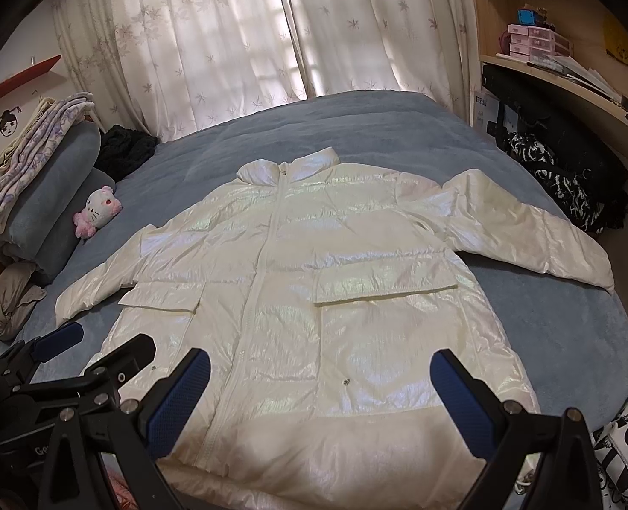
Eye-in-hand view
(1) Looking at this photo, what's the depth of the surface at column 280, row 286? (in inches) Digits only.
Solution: 14.0
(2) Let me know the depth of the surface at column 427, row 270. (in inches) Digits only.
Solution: 12.3
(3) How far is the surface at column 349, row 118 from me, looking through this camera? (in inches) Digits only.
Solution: 33.2
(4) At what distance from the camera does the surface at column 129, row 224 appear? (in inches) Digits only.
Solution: 26.6
